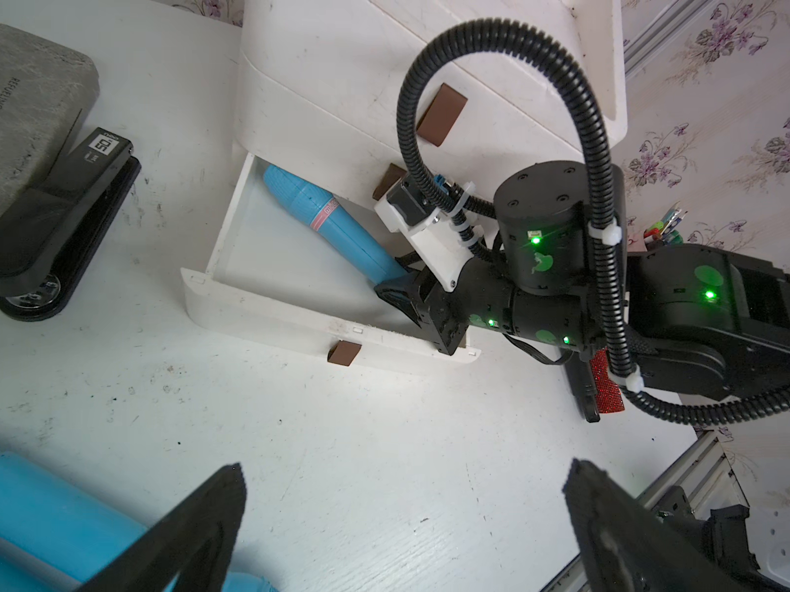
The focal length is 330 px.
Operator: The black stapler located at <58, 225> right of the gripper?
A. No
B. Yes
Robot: A.
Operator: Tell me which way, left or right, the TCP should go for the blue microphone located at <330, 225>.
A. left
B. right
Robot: A.
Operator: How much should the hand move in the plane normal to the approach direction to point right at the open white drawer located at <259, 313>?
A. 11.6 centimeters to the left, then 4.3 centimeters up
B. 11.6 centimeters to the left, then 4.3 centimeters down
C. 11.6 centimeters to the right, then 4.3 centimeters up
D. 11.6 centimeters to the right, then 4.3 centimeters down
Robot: B.
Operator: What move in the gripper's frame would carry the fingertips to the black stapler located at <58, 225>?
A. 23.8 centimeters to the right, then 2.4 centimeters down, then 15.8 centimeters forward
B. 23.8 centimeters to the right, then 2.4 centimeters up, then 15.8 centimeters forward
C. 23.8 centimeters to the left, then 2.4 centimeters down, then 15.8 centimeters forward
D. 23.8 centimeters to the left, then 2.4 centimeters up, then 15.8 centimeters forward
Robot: D.
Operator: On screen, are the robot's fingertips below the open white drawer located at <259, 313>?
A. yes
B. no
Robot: A.
